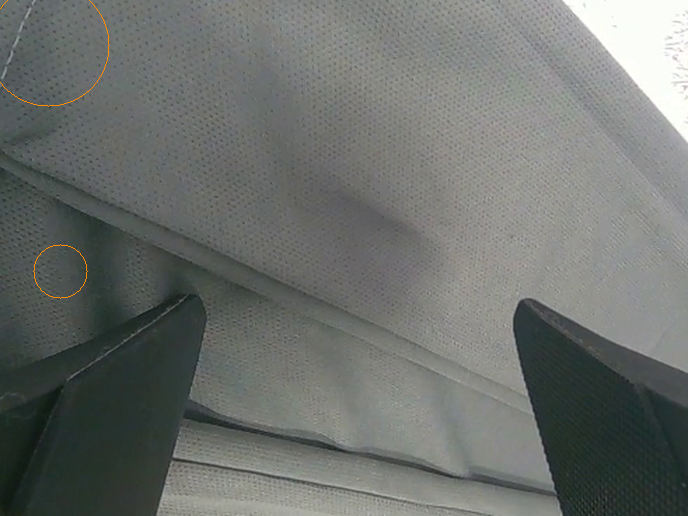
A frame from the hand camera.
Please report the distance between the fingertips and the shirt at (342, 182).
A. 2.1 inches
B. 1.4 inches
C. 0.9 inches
B.
